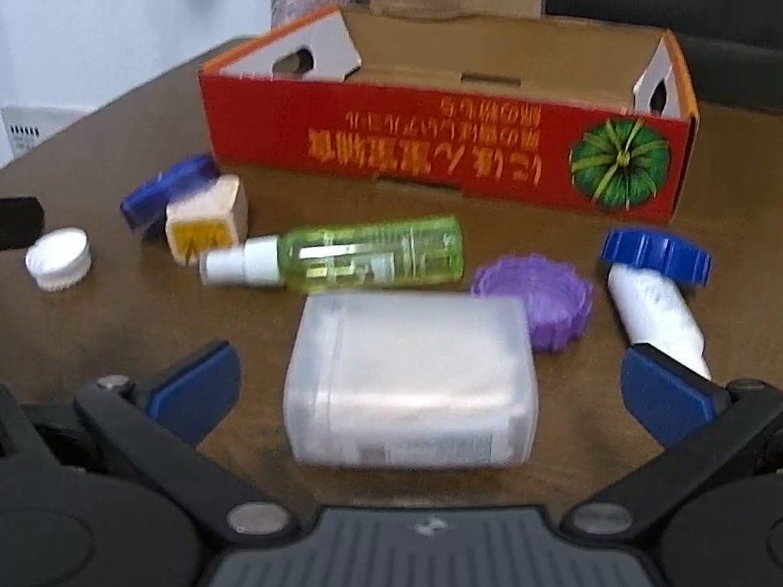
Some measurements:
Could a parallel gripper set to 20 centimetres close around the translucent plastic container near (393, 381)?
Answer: yes
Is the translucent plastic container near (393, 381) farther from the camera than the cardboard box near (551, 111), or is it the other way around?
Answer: the cardboard box
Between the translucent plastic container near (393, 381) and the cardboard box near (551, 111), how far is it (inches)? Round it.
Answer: 8 inches
